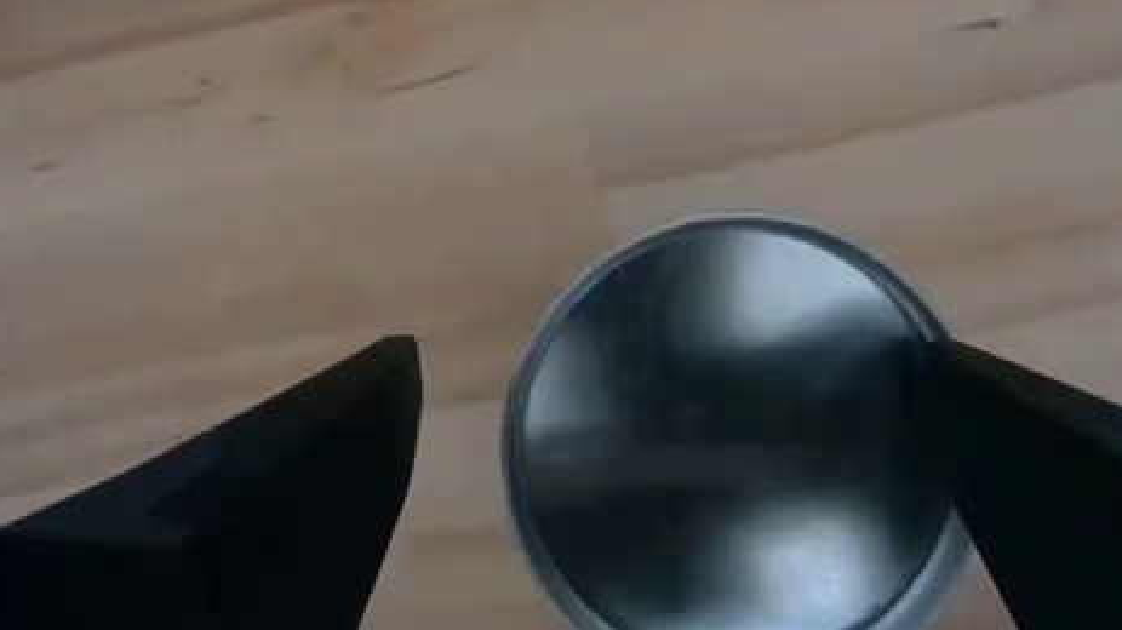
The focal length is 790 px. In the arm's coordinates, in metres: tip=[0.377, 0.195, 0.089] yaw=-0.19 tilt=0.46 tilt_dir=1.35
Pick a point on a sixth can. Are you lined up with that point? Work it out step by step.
Sixth can: at (720, 434)
Spot straight below the gripper: (686, 379)
Error right in the image ≈ 0.004 m
Error up in the image ≈ -0.007 m
Image right, in the arm's axes = (cos(yaw), sin(yaw)) = (cos(-0.19), sin(-0.19)) = (0.982, -0.189)
Image up, in the arm's axes = (-sin(yaw), cos(yaw)) = (0.189, 0.982)
Move = error right × image right + error up × image up = 0.004 × (0.982, -0.189) + (-0.007) × (0.189, 0.982) = (0.003, -0.008) m
New position = tip + move = (0.377, 0.195) + (0.003, -0.008) = (0.380, 0.187) m
Length of the move = √(0.003² + (-0.008)²) = 0.009 m
Lined up (within 0.02 m)? 0.009 < 0.02, so yes
